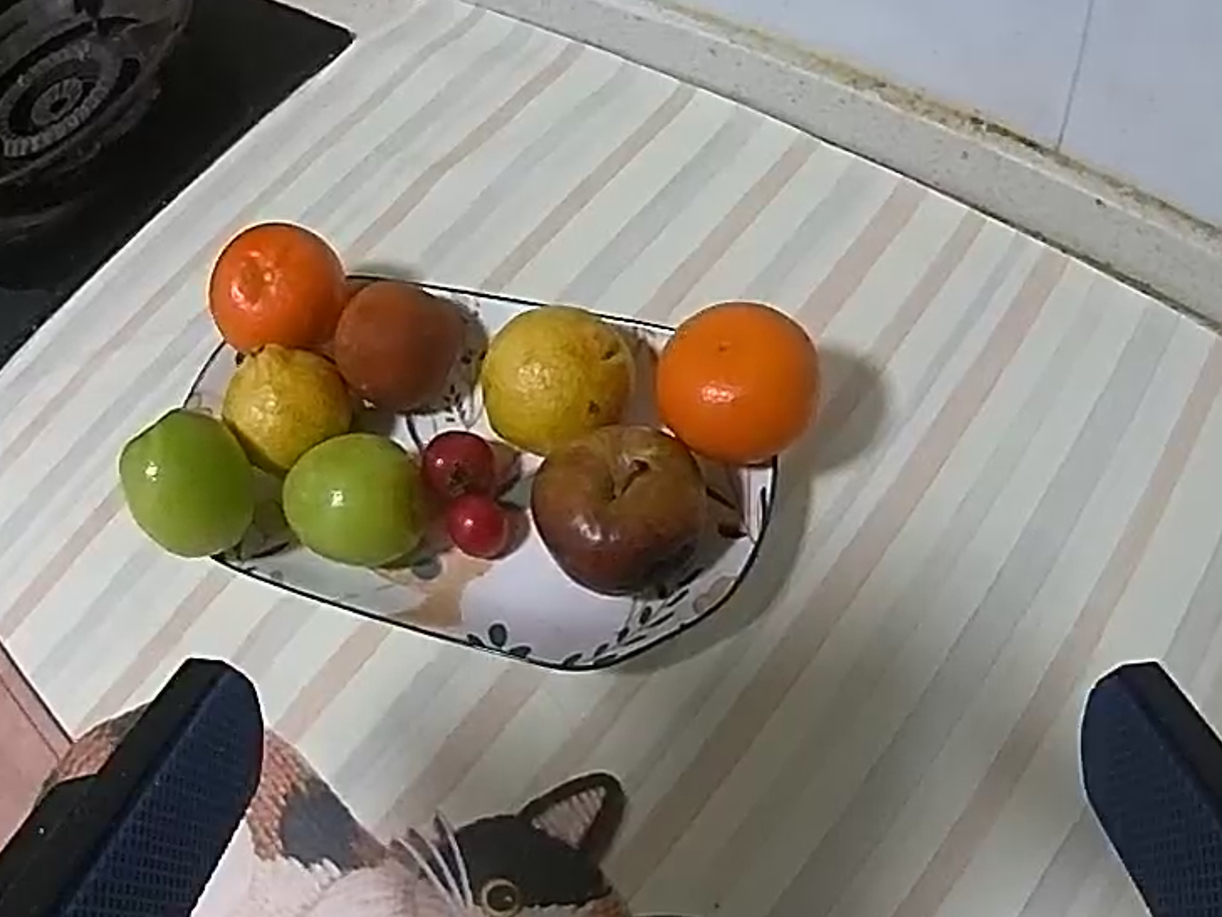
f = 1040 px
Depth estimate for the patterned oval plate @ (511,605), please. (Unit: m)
0.403 m
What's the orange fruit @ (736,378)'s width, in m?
0.060 m
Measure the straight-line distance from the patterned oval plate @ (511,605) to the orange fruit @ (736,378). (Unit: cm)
12.8 cm
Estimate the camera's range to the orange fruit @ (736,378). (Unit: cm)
37.6 cm
